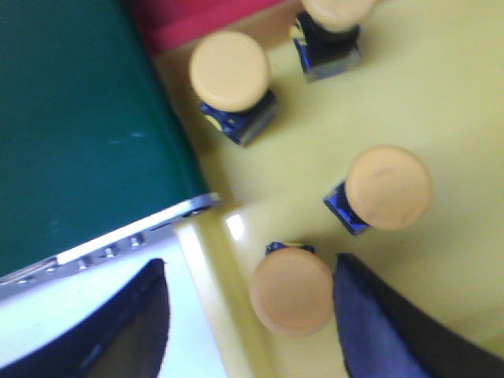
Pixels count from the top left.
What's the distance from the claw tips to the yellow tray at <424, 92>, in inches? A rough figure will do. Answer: 8 in
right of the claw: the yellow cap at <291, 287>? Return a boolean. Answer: true
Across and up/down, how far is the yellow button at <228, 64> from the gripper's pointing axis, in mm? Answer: 13 mm left, 57 mm up
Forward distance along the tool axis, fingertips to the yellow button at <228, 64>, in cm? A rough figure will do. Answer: 9 cm
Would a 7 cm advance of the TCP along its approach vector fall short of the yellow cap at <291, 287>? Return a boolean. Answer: false
